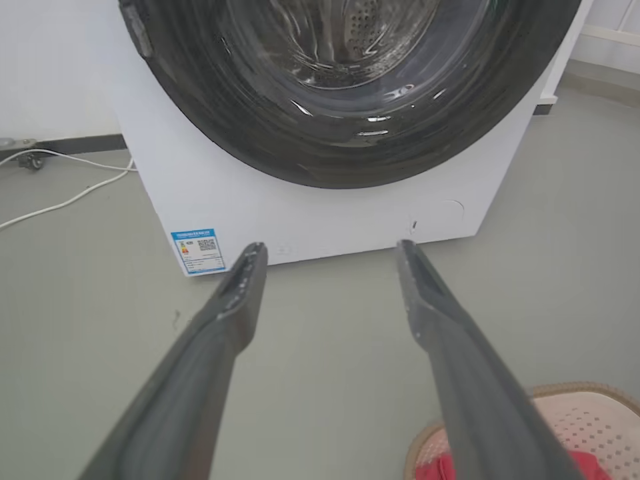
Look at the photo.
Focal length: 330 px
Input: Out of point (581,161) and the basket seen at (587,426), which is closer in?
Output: the basket seen at (587,426)
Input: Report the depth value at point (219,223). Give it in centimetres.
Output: ~55 cm
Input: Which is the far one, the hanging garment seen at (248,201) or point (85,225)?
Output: I'd need a view that shows the hanging garment, and this one doesn't.
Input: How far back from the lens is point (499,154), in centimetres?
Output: ~54 cm
